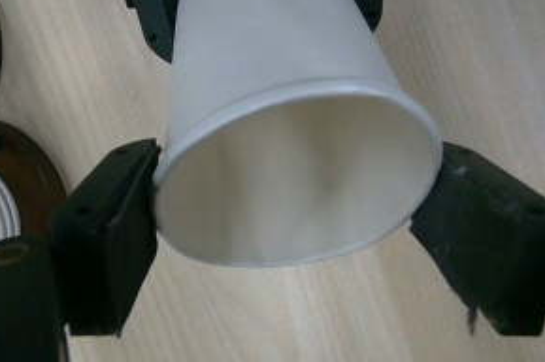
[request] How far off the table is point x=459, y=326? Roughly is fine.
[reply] About 0 centimeters
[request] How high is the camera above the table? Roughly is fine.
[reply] About 18 centimeters
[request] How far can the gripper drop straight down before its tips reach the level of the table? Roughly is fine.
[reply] About 7 centimeters
